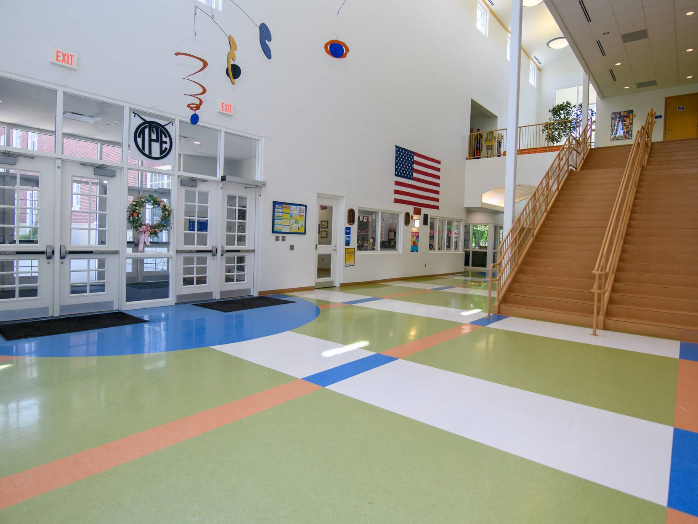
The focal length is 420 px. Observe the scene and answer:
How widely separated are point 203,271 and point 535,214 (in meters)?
6.88

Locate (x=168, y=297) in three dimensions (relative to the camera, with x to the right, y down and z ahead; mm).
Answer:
(-3021, 597, 7143)

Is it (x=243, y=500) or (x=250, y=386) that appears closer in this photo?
(x=243, y=500)

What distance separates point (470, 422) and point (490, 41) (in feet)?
54.1

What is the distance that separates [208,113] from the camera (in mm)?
7225

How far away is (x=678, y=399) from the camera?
3367 millimetres

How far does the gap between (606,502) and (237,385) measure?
2.66 metres

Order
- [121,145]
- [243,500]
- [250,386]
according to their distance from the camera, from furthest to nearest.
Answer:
[121,145]
[250,386]
[243,500]

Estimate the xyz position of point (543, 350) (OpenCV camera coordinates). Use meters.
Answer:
(2.26, 1.02, 4.79)

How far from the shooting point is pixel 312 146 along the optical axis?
9.05m

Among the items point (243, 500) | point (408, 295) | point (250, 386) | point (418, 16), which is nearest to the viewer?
point (243, 500)

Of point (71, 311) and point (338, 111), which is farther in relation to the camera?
point (338, 111)

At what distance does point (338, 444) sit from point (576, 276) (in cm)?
615

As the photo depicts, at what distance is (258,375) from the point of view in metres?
3.77

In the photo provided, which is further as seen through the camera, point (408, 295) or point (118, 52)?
point (408, 295)

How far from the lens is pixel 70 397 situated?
3.21m

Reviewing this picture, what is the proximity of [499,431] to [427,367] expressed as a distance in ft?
4.43

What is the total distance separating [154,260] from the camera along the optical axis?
27.6 ft

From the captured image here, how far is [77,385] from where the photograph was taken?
135 inches

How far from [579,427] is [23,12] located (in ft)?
24.1

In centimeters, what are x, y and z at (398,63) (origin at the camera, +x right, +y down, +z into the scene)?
(134, -530, 1118)

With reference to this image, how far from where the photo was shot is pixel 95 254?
6.12 meters

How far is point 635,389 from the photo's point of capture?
3.58 meters
